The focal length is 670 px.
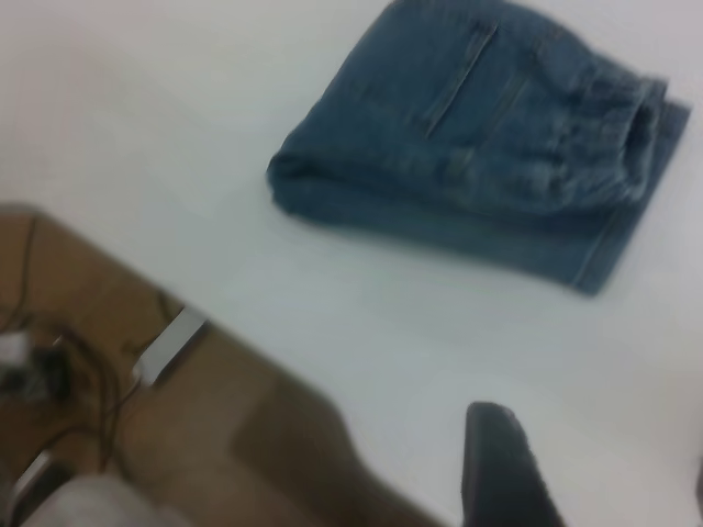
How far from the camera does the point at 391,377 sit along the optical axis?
438 millimetres

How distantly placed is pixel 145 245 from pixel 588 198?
323mm

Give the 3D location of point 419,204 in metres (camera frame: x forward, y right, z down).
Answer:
(0.472, 0.052, -0.046)

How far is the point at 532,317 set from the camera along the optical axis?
17.57 inches

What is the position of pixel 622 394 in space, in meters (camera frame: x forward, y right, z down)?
(0.414, 0.170, 0.077)

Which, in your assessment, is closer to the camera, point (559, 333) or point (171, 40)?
point (559, 333)

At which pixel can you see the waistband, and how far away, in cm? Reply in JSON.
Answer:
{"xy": [615, 122], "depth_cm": 44.9}

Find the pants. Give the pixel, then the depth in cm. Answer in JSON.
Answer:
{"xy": [483, 132], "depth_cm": 50.3}

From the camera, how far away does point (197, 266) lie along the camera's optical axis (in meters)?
0.503

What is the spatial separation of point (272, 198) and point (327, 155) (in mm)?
55

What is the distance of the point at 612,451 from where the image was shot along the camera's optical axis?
0.398 meters

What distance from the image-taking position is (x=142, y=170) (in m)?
0.558

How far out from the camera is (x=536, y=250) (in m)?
0.461

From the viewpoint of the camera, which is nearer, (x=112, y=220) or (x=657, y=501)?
(x=657, y=501)

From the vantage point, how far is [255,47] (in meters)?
0.615

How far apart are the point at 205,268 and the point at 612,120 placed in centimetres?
30.4

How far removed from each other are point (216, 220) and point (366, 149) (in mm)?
130

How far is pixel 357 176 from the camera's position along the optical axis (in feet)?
1.597
